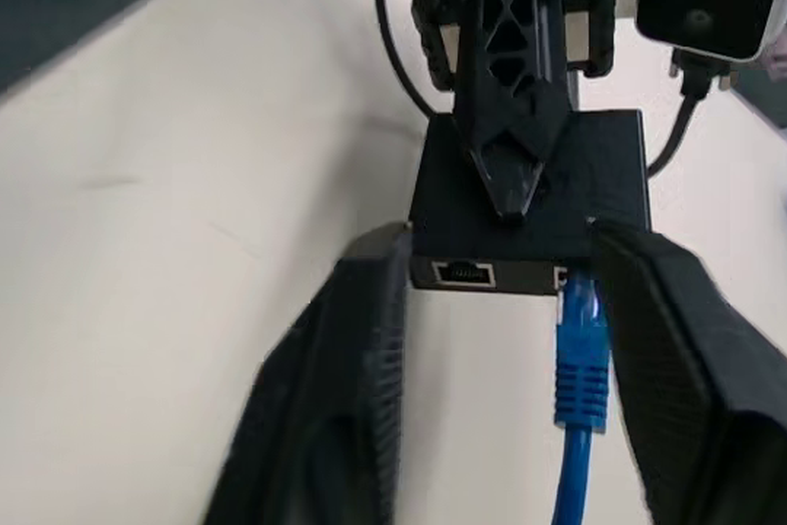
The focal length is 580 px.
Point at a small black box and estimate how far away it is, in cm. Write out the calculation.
Location: (465, 251)
Edges: (412, 206), (647, 200)
Size in pixels = sqrt((647 - 412)**2 + (206 - 200)**2) = 235 px
True size ~ 5.6 cm
Distance from the camera = focal length * true size / size in pixels = 580 * 5.6 / 235 = 13.8 cm
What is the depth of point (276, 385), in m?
0.06
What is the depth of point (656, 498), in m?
0.07
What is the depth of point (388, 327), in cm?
7.1
